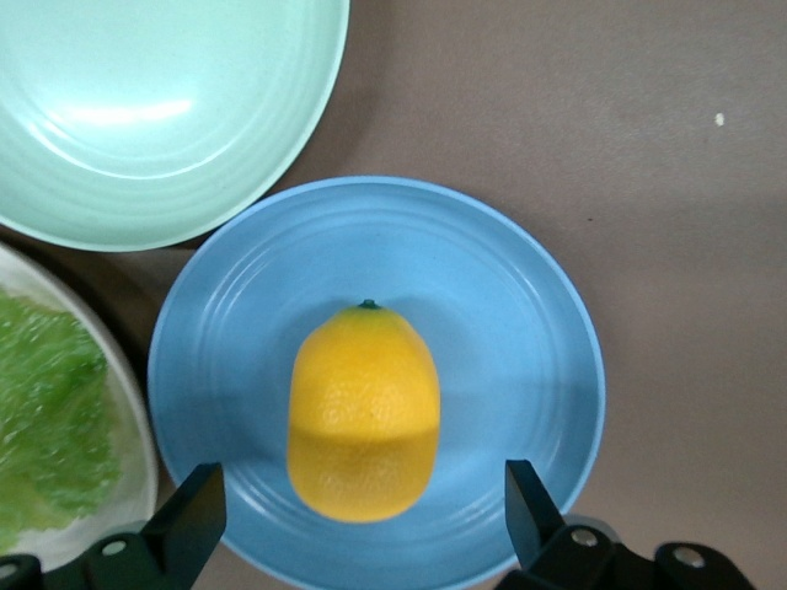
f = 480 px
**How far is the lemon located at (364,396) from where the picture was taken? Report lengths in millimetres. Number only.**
169

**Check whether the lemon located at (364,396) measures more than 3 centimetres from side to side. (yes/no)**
Yes.

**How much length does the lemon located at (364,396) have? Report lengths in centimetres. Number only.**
8.5

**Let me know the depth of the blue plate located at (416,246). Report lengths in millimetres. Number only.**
199

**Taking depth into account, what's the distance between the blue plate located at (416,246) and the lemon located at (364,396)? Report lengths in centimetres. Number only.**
6.7

